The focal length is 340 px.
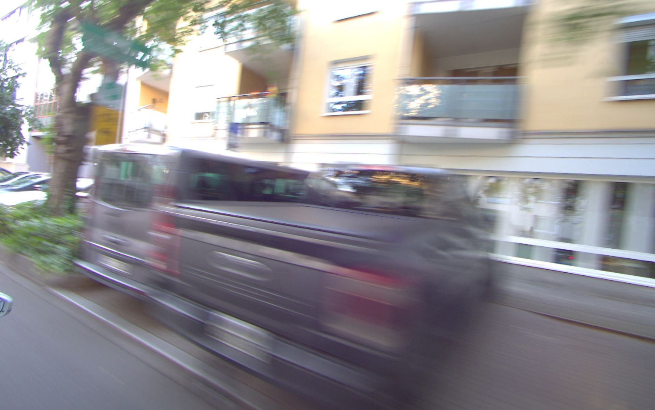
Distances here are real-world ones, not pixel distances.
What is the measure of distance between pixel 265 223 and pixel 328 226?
43 centimetres

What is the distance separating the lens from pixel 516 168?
758cm

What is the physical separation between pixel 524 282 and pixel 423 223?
5963 mm

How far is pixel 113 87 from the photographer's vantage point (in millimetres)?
5264

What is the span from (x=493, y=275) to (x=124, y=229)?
5.22m

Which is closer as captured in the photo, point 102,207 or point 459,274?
point 459,274

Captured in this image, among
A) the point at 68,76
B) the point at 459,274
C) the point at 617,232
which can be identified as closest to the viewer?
the point at 459,274

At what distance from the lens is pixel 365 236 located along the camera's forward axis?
70.4 inches

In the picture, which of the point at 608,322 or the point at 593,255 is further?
the point at 593,255

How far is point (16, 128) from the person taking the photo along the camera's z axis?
15.1m

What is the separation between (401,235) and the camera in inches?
83.3

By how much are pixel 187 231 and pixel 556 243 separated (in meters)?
7.65

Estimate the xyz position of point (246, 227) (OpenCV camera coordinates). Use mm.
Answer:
(-507, 80, 2059)

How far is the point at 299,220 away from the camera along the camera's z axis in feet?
7.15

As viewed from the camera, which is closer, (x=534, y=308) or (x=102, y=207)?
(x=102, y=207)

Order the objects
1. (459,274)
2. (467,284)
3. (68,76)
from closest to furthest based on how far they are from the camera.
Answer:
(459,274) < (467,284) < (68,76)

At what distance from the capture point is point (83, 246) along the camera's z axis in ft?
14.2

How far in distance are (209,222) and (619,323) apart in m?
6.11

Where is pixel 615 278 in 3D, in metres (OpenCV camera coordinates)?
(5.59, 1.21, 6.56)

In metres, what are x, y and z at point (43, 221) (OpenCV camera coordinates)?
(-5.12, 0.13, 6.05)

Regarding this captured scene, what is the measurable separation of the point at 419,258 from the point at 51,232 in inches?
232

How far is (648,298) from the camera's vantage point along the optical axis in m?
6.30

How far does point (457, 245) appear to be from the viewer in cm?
303
